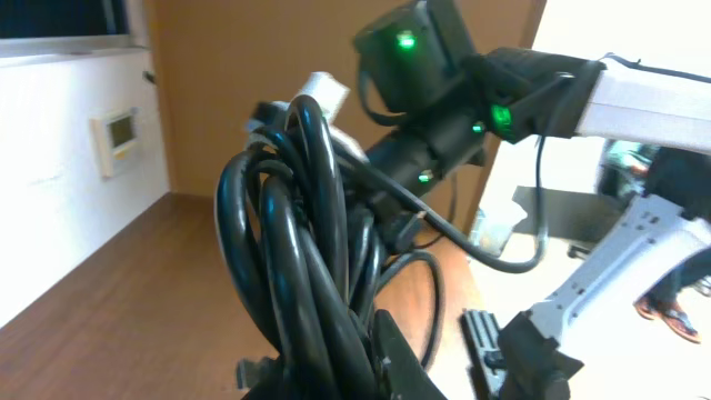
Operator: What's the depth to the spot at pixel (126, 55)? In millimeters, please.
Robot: roughly 765 mm
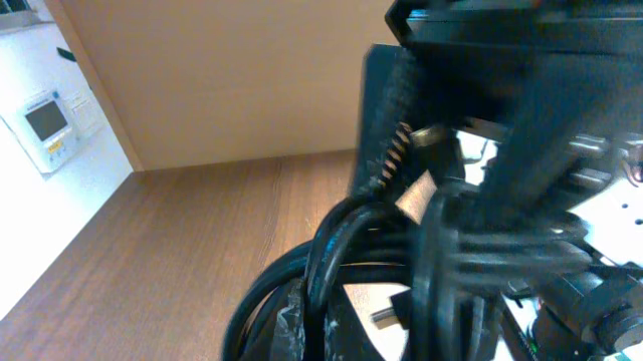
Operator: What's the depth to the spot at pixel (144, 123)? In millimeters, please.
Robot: roughly 816 mm
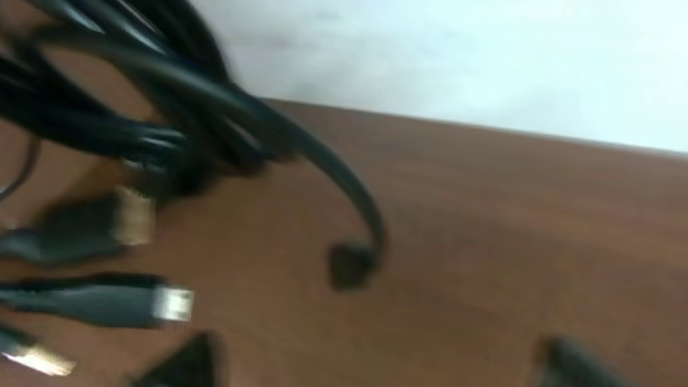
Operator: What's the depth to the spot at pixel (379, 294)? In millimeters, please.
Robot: roughly 553 mm
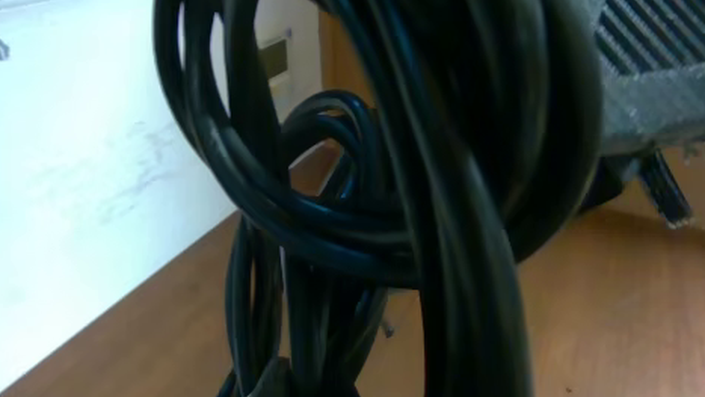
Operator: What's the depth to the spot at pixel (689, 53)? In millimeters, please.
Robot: roughly 111 mm
